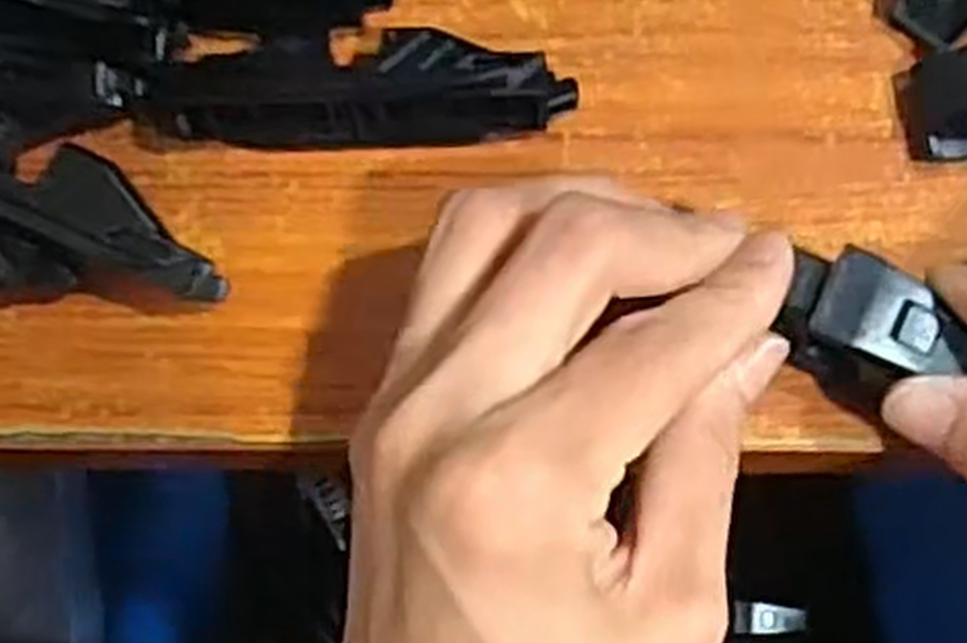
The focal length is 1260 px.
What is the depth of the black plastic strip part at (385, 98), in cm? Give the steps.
Opposite edges: (139, 101), (578, 90)
True size: about 8.8 cm
Apparent size = sqrt((578 - 139)^2 + (101 - 90)^2) = 439 px
Distance from the camera = focal length * true size / apparent size = 1260 * 8.8 / 439 = 25.3 cm
